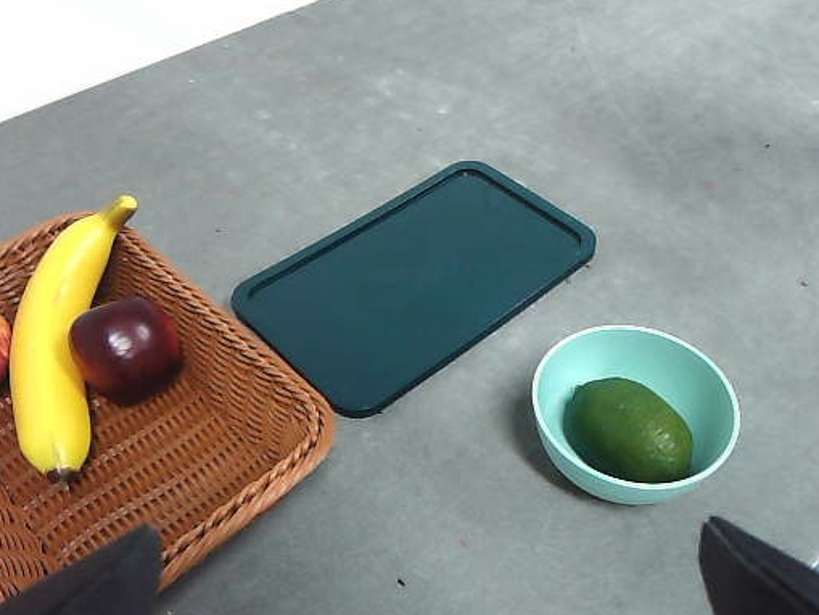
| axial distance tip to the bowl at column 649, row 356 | 347 mm |
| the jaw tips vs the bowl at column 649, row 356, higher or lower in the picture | lower |
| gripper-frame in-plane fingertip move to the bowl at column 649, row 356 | right: 140 mm, then down: 91 mm |
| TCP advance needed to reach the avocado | 293 mm |
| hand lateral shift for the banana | left: 232 mm |
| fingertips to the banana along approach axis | 302 mm |
